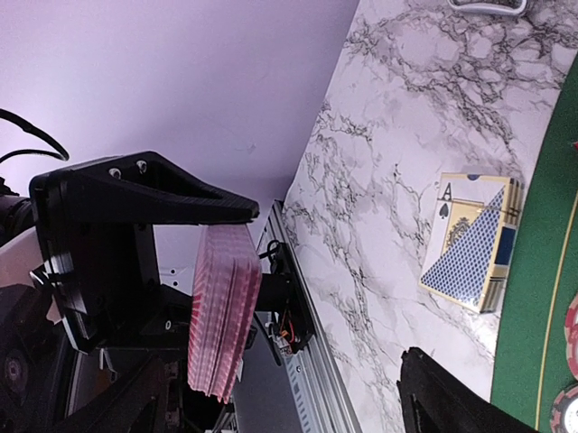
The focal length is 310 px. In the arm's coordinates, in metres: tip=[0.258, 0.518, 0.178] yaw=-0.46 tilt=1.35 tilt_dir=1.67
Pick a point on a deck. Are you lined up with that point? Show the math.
Deck: at (219, 311)
Where the gripper would land if it went straight down: (517, 341)
Error right in the picture ≈ 0.005 m (measured parallel to the ground, though from here the point appears left of the landing spot)
Error up in the picture ≈ 0.018 m
Picture right, in the arm's axes = (cos(yaw), sin(yaw)) = (cos(-0.46), sin(-0.46)) = (0.896, -0.444)
Picture up, in the arm's axes = (-sin(yaw), cos(yaw)) = (0.444, 0.896)
Move = error right * picture right + error up * picture up = 0.005 * (0.896, -0.444) + 0.018 * (0.444, 0.896) = (0.012, 0.014) m
New position = tip + move = (0.258, 0.518) + (0.012, 0.014) = (0.270, 0.532) m
Distance to move = sqrt(0.012^2 + 0.014^2) = 0.018 m
Lined up (within 0.02 m)? 0.018 < 0.02, so yes
